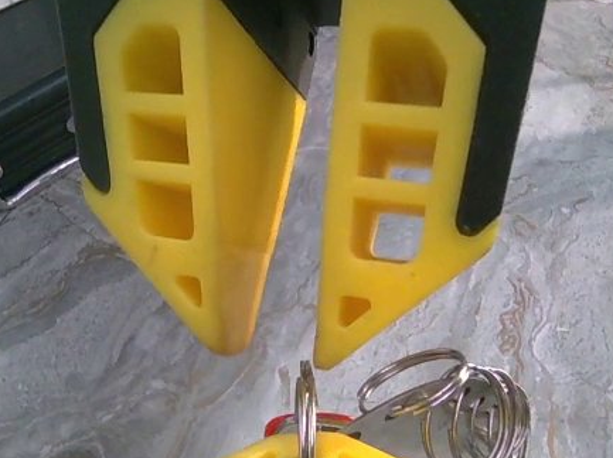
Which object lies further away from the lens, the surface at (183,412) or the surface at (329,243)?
surface at (183,412)
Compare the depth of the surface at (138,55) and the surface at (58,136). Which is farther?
surface at (58,136)
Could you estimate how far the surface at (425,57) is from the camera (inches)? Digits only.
3
